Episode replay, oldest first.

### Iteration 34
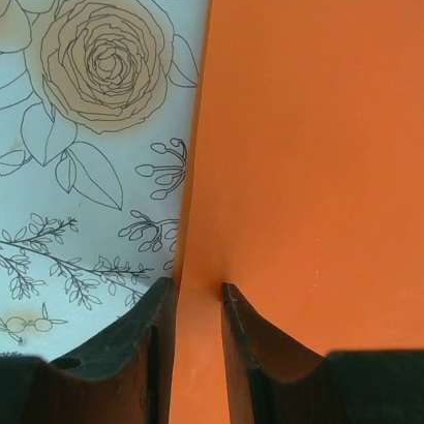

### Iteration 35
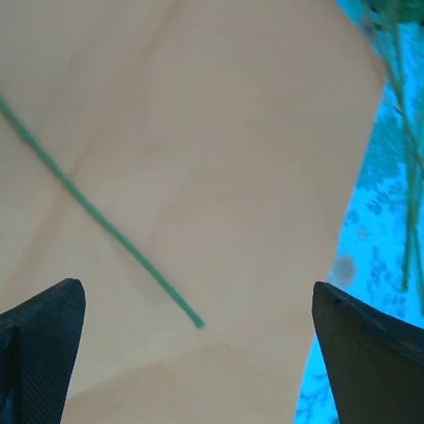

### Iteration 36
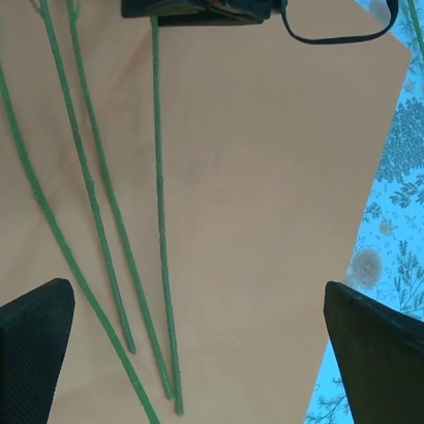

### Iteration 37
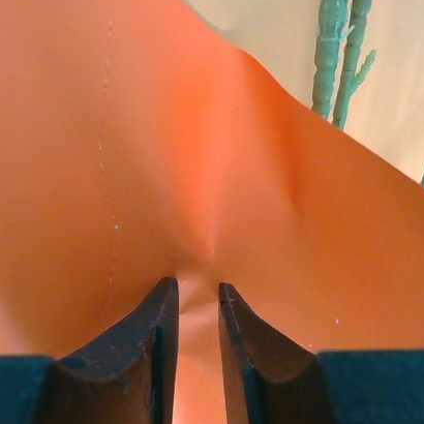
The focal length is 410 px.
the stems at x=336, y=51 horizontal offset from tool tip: Right: 50 mm.
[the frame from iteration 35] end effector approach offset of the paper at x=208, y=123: 223 mm.
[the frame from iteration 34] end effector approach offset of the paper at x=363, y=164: 36 mm.
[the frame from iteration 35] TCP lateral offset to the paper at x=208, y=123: Right: 9 mm.
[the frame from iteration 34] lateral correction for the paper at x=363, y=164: Right: 62 mm.
